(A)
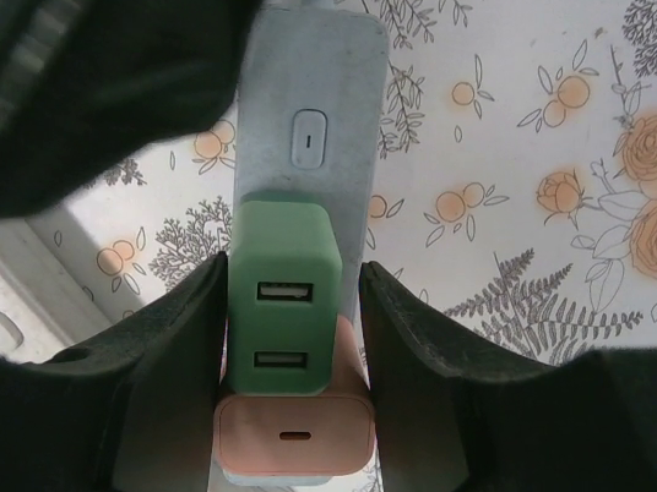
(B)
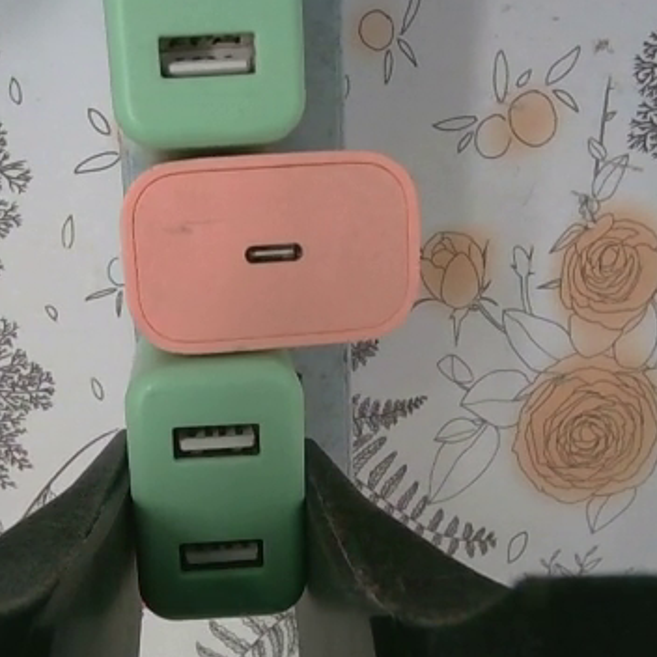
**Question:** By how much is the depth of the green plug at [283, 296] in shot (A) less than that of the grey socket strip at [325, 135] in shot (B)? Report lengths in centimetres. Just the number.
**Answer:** 5.5

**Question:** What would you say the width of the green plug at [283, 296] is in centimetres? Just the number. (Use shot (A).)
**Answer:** 2.6

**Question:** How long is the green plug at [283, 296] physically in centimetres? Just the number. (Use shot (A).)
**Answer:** 5.1

